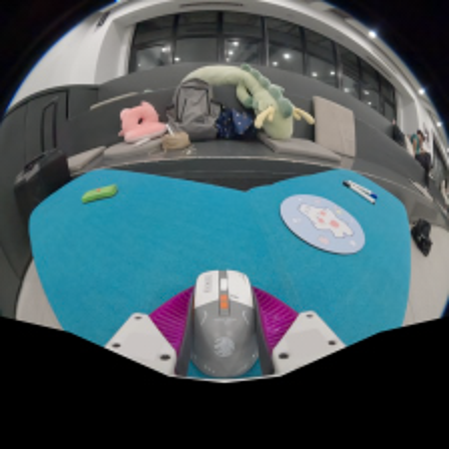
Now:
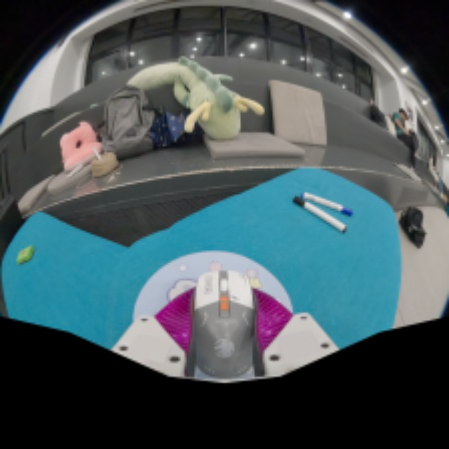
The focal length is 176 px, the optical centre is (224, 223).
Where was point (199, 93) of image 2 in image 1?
[264, 98]
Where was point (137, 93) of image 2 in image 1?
[205, 86]
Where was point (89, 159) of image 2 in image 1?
[157, 134]
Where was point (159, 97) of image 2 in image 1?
[222, 94]
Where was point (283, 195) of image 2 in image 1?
[335, 180]
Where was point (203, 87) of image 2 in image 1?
[266, 94]
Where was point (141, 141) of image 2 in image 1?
[210, 128]
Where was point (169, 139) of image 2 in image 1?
[233, 131]
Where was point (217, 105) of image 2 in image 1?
[279, 111]
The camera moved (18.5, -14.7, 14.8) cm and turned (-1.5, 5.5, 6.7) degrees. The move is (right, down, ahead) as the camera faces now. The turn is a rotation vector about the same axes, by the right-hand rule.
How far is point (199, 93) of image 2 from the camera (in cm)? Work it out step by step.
In image 1: (264, 98)
Lens distortion: too large to triangulate
Depth by eye ≈ 66.5 cm
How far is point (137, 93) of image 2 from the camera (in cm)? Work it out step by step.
In image 1: (205, 86)
Lens distortion: too large to triangulate
Depth by eye ≈ 67.0 cm
